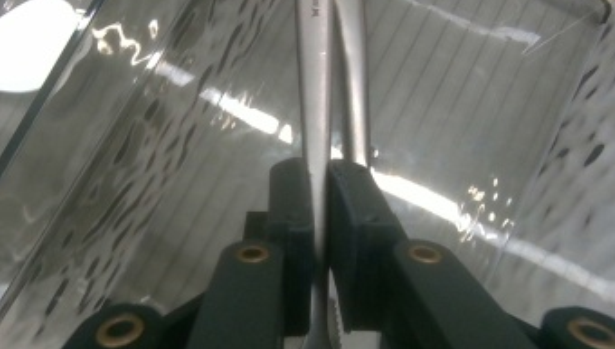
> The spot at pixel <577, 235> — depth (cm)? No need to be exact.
15 centimeters
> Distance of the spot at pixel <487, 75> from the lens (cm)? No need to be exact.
20 centimeters
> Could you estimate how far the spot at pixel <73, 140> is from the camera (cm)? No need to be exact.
13 centimeters
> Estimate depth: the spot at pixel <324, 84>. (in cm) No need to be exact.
9 centimeters
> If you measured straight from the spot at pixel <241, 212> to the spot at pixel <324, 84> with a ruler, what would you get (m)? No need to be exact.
0.11 meters
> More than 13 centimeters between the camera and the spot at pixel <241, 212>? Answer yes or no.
yes
